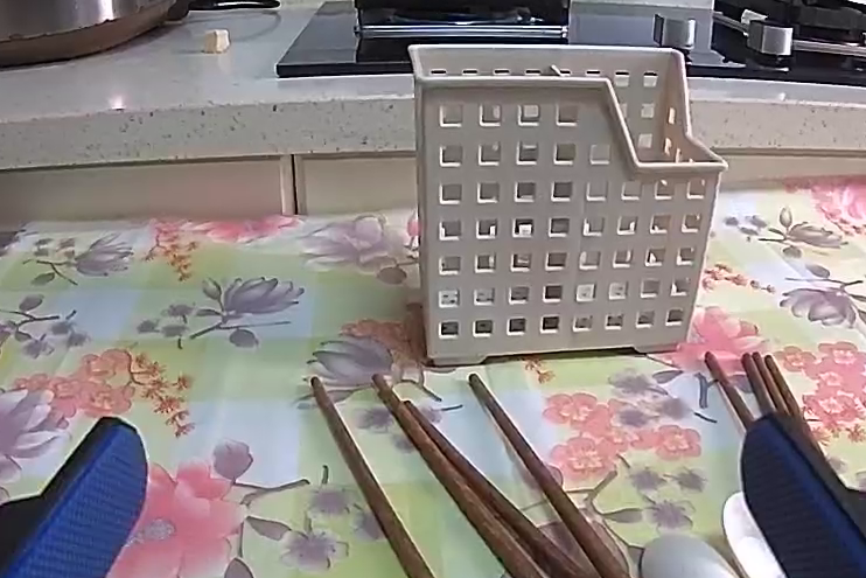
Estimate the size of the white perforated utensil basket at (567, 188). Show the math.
Actual span ≈ 16.4 cm
Edge pixels: (564, 45), (579, 351)
Span in pixels = √((579 − 564)² + (351 − 45)²) = 306 px
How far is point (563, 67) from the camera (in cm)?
38.2
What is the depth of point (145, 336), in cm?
38.0
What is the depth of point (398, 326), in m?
0.399
